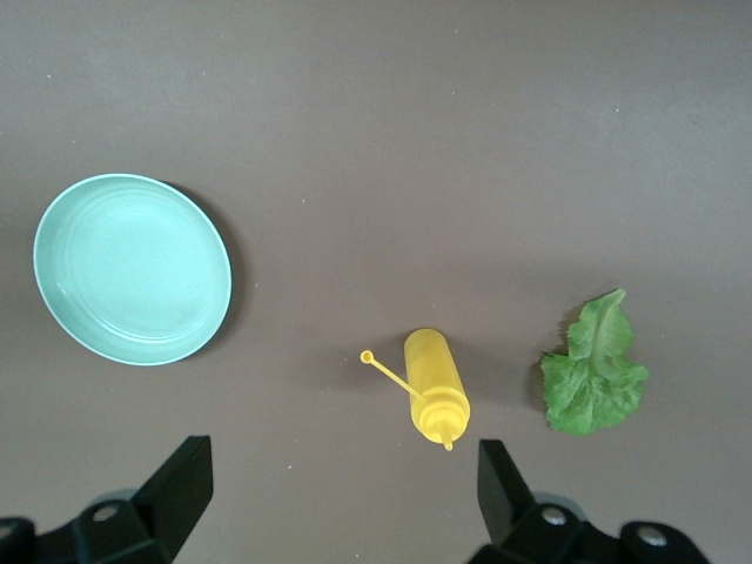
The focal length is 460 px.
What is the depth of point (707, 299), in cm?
48.4
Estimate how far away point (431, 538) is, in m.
0.568
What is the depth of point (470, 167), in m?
0.451
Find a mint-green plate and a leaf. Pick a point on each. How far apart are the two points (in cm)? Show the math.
Mint-green plate: pixel (132, 264), depth ≈ 47.5 cm
Leaf: pixel (591, 384), depth ≈ 50.1 cm
Gap across the image ≈ 51.2 cm
Depth gap = 50.1 - 47.5 = 2.6 cm
Distance = sqrt(gap across the image^2 + depth gap^2) = sqrt(51.2^2 + 2.6^2) = 51.3 cm
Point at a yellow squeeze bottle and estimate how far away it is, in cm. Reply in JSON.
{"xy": [440, 405], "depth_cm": 35.3}
